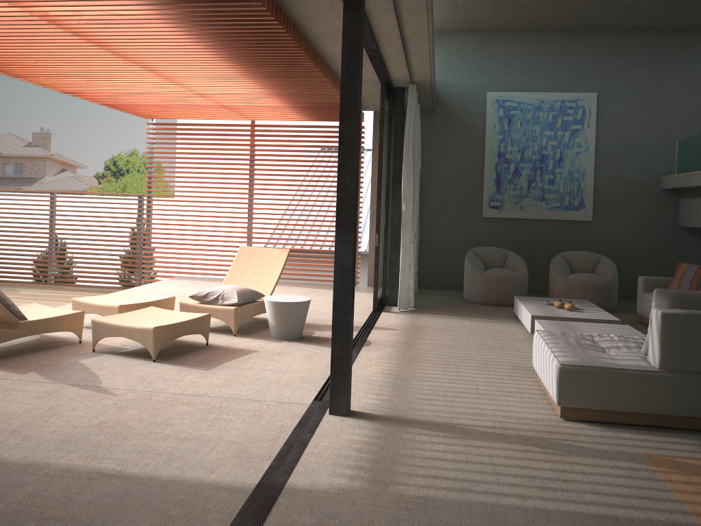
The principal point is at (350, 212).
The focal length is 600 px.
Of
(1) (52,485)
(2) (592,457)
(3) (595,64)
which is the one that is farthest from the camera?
(3) (595,64)

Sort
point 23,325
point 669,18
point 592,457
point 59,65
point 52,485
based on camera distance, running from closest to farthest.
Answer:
point 52,485 < point 592,457 < point 23,325 < point 59,65 < point 669,18

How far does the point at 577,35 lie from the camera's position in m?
9.73

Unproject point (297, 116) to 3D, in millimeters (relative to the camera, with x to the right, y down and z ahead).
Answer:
(-858, -1554, 9785)

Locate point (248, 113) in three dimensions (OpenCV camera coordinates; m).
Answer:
(-1.63, -1.58, 9.68)

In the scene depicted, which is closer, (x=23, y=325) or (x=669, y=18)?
(x=23, y=325)

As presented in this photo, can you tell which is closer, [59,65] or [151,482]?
[151,482]

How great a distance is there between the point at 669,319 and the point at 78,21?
496 cm

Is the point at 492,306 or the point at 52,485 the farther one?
the point at 492,306

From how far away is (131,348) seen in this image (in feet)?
17.8

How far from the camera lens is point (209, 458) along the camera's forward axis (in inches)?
124

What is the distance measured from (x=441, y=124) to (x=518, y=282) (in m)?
3.00

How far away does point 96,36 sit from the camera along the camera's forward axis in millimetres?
5481

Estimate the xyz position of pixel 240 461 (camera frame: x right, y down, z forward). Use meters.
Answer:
(-0.57, 1.29, 3.14)

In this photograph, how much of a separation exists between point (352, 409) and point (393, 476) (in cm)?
99

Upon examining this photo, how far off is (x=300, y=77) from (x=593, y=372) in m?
4.54

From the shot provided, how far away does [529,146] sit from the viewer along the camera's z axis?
9.82 meters

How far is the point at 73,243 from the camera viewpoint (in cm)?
1108

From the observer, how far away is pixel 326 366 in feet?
16.6

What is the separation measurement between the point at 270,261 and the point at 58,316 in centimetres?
238

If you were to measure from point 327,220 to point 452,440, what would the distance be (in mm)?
7082

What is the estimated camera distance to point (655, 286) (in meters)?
7.48

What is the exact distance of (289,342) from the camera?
5.90 metres
